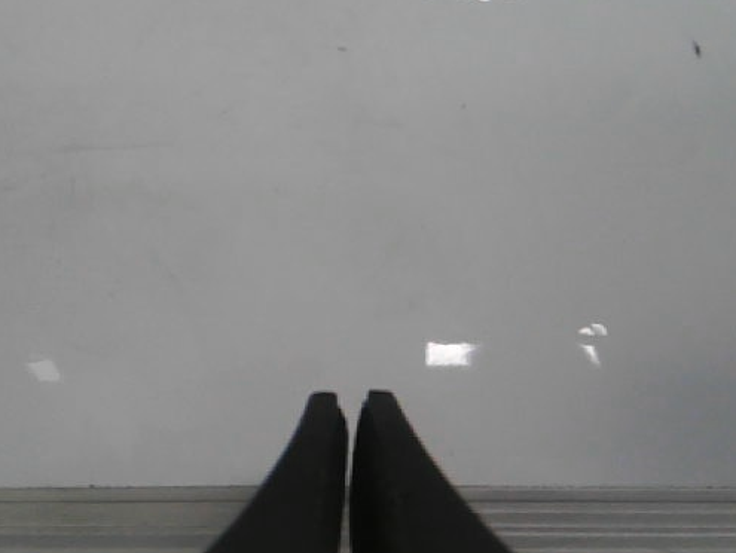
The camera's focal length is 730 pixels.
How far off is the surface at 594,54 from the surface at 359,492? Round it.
12 centimetres

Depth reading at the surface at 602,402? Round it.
17 centimetres

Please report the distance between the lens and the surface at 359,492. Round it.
10 centimetres

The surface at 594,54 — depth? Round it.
17 centimetres

